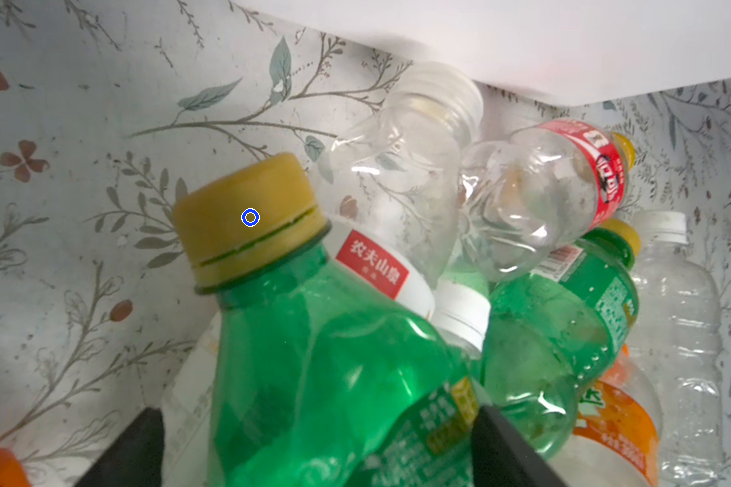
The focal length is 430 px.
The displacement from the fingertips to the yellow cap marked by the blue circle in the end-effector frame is 12 millimeters to the left, 45 millimeters up and 11 millimeters forward.
